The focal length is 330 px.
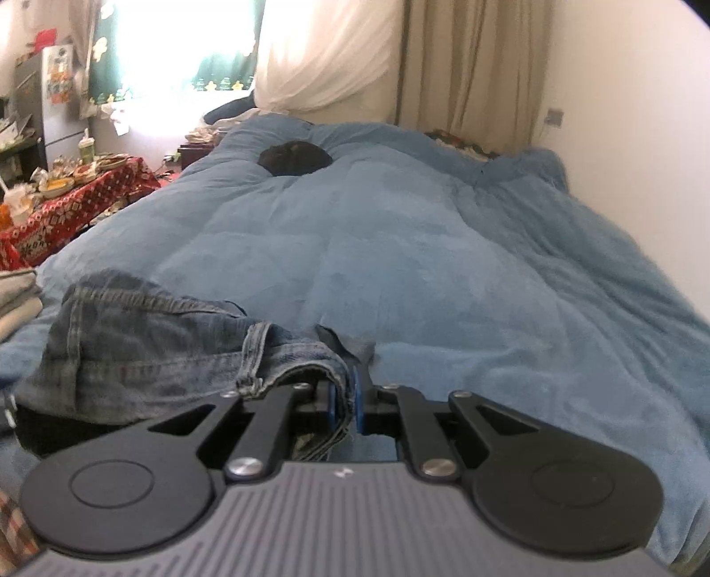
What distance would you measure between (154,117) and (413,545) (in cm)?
255.2

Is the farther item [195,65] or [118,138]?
[118,138]

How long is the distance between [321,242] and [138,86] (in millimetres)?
2118

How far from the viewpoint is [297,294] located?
498mm

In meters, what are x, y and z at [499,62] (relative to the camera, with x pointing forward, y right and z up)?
(1.189, 0.777, 1.096)

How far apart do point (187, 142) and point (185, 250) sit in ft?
5.014

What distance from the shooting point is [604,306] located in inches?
21.75

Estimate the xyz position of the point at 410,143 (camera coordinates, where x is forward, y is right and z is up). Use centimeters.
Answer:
(134.3, 30.5, 63.6)

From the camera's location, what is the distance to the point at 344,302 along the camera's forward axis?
18.99 inches

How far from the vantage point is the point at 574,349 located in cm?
38.8

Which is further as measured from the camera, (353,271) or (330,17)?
(330,17)

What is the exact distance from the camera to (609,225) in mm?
759

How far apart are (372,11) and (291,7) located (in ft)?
1.361

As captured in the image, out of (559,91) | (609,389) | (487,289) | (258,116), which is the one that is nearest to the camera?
(609,389)

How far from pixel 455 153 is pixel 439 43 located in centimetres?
56.8

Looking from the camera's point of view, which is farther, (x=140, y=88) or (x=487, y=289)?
(x=140, y=88)

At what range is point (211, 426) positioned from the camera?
0.222ft

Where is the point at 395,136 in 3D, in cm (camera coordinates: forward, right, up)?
(135.3, 24.2, 67.4)

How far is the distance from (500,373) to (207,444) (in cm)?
37.0

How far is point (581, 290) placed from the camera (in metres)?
0.616

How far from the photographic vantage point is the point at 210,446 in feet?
0.207

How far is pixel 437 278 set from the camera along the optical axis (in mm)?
508

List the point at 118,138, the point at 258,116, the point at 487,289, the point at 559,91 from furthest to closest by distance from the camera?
the point at 118,138 → the point at 258,116 → the point at 559,91 → the point at 487,289
